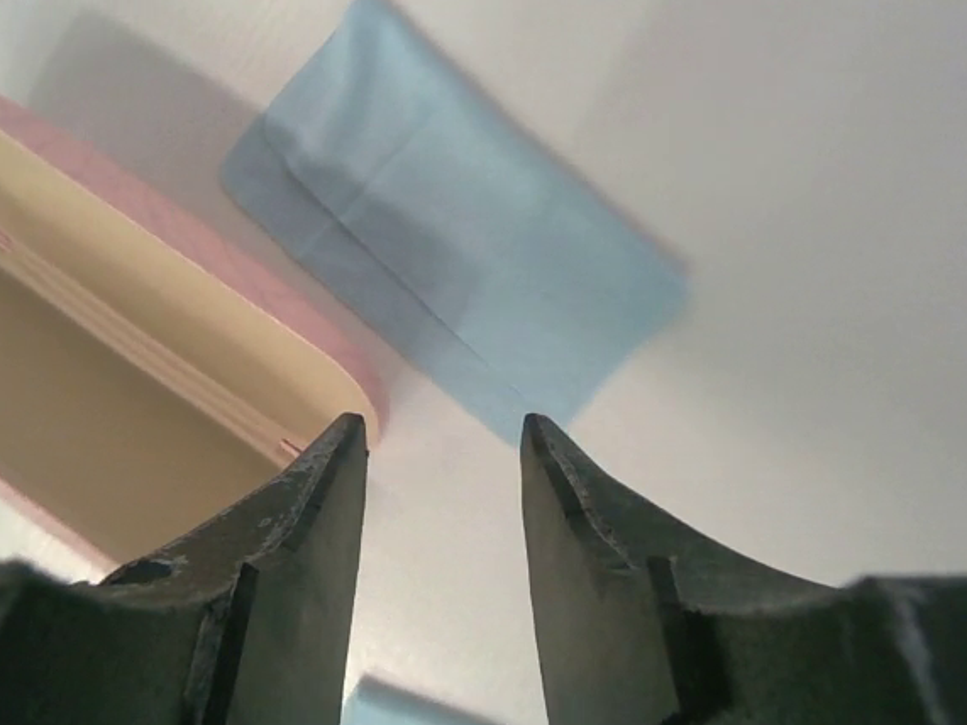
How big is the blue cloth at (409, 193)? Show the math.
Physical size ≈ 13.6 cm
Opposite edges: (289, 83), (607, 373)
Size in pixels = √((607 - 289)² + (373 - 83)²) = 430 px
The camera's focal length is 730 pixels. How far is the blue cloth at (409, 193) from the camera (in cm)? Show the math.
Depth = focal length × physical size / size in pixels = 730 × 13.6 / 430 = 23.1 cm
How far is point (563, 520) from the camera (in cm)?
9.4
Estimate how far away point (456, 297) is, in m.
0.229
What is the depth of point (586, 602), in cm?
8.0
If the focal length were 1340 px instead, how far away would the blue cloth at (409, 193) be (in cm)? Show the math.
Depth = focal length × physical size / size in pixels = 1340 × 13.6 / 430 = 42.4 cm
